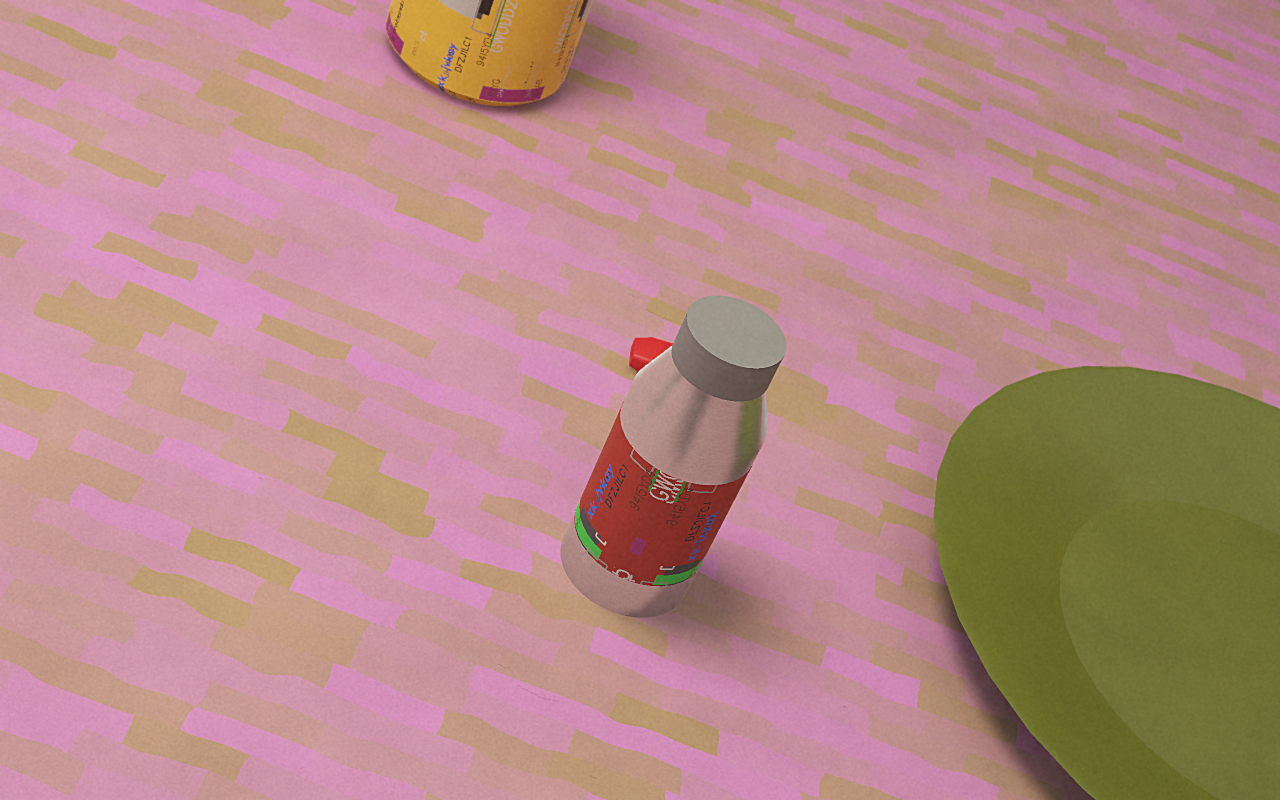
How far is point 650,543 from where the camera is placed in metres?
0.575

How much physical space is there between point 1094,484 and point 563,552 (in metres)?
0.218

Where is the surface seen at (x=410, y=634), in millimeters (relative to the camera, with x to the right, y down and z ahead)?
(-66, 68, 563)

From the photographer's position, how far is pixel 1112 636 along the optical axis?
0.657m

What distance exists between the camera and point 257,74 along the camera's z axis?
73.7 centimetres

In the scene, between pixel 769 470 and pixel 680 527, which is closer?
pixel 680 527

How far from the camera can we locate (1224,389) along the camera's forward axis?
2.489 ft

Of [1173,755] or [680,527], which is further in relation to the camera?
[1173,755]

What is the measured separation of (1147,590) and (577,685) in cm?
22.6

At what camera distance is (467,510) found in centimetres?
60.7

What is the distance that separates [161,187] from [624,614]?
22.5 cm

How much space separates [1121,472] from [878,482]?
10.2 centimetres

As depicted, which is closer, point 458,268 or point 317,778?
point 317,778

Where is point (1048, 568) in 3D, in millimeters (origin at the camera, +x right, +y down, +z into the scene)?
(140, 58, 669)

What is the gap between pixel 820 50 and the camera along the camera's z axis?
893 mm

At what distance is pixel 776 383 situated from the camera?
0.704 m

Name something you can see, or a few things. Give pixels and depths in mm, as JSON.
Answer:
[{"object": "bottle", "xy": [674, 460], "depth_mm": 554}]

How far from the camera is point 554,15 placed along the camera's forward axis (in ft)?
2.445
